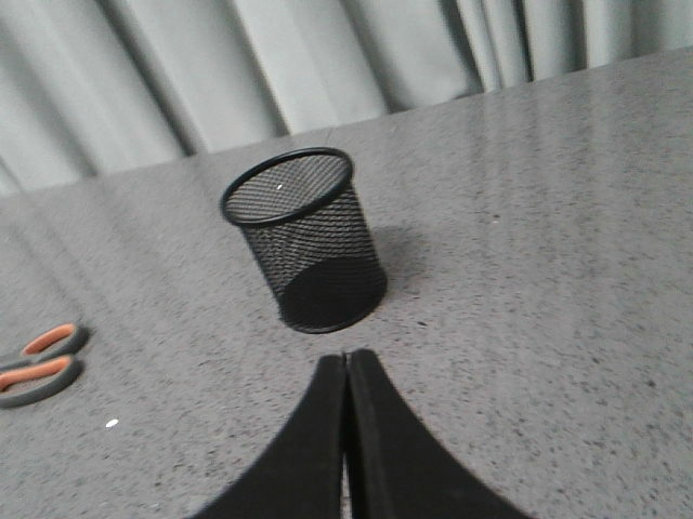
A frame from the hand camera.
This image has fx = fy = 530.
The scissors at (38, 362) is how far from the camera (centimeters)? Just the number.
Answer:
40.9
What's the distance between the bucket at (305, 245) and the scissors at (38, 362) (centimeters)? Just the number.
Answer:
24.6
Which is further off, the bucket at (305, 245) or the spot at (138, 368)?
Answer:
spot at (138, 368)
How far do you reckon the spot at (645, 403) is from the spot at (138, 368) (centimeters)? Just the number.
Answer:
31.9
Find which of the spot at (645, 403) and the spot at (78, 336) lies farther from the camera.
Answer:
spot at (78, 336)
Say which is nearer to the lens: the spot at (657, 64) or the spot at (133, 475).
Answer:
spot at (133, 475)
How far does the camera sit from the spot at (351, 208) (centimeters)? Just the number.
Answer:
32.9
